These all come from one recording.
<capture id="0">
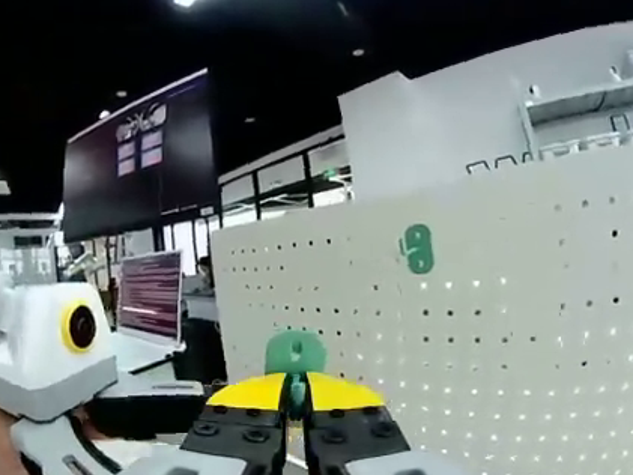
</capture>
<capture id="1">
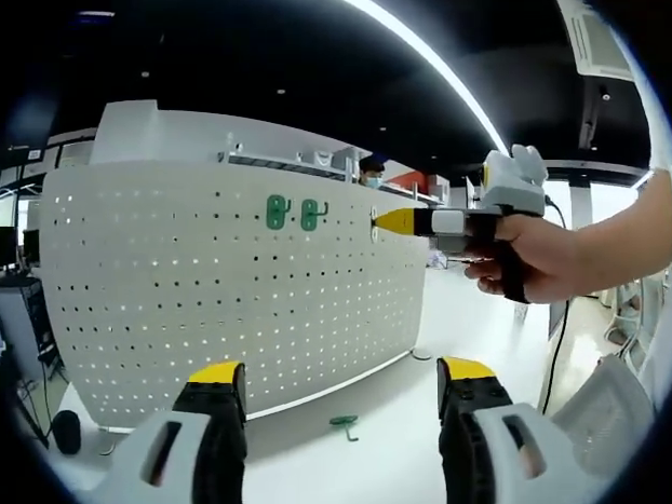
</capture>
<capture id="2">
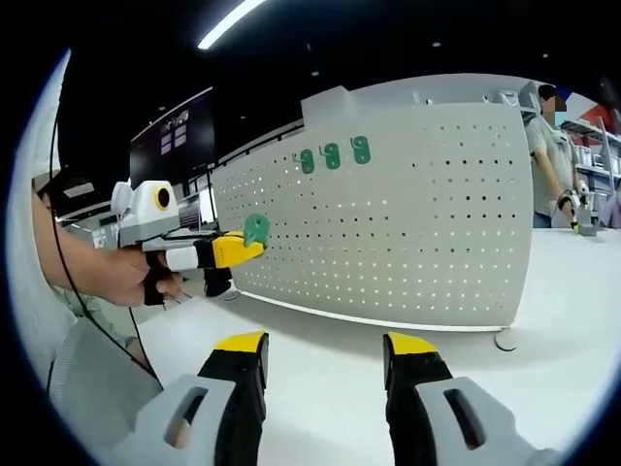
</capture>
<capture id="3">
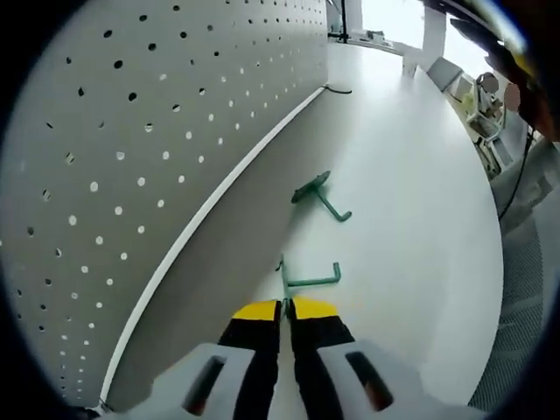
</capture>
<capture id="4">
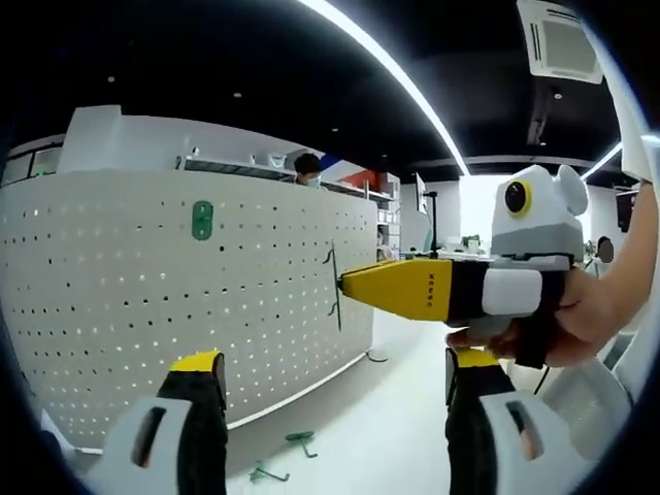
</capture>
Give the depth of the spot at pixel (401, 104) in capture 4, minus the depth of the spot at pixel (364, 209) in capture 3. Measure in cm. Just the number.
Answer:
225.1
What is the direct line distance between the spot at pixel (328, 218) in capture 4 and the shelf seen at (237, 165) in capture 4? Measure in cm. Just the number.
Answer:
226.0
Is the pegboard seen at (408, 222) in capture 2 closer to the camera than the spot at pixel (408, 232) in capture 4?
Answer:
Yes.
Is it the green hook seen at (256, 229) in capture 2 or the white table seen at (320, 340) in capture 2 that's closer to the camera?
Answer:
green hook
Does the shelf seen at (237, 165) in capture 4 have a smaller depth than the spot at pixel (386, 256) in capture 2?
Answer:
No.
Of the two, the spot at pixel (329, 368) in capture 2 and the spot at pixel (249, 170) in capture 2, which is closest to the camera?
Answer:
spot at pixel (329, 368) in capture 2
